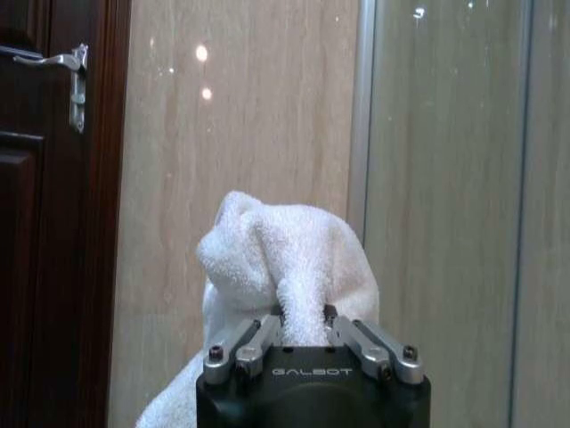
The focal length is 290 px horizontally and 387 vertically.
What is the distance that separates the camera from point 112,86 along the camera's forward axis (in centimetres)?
54.2

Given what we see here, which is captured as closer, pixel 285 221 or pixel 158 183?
pixel 285 221

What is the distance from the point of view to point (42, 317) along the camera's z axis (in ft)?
2.038

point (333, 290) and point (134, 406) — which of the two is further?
point (134, 406)

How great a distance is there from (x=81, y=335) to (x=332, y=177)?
54.3 cm

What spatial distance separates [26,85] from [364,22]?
2.401 feet

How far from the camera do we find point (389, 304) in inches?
24.03

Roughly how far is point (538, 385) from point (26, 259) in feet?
2.943

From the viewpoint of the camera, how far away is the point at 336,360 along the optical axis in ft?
0.425

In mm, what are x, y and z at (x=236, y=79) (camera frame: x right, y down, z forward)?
(-101, -210, 590)

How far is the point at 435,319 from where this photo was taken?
502 mm

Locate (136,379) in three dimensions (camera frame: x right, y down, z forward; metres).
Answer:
(-0.291, 0.237, 0.562)

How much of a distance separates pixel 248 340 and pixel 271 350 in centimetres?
1.3

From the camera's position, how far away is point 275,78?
1.983 ft

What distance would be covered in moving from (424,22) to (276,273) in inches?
23.12

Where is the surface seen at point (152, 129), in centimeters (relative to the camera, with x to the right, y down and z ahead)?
(-26.0, -12.8, 56.4)

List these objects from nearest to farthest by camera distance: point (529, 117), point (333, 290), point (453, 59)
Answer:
point (333, 290), point (529, 117), point (453, 59)

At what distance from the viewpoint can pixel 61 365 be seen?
62.9cm

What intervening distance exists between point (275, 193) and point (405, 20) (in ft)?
1.297

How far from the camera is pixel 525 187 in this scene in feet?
1.207

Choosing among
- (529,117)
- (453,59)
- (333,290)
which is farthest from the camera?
(453,59)

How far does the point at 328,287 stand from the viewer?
0.604ft

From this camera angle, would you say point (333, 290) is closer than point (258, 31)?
Yes
